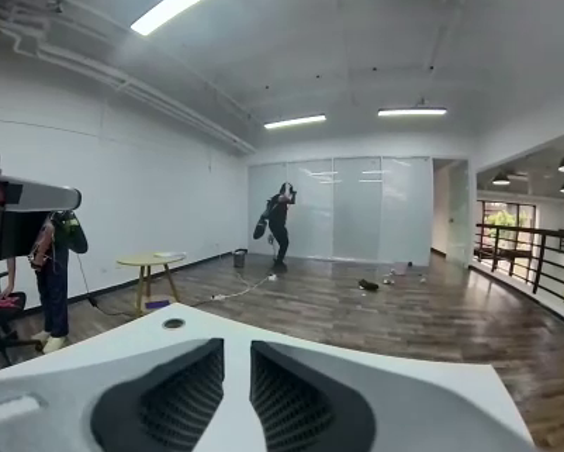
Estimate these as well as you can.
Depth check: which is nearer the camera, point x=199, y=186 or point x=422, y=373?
point x=422, y=373
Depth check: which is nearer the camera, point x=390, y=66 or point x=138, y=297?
point x=138, y=297
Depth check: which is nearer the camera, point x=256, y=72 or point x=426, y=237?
point x=256, y=72
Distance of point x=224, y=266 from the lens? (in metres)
about 3.70 m
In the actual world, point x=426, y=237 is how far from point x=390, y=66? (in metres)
about 3.12 m
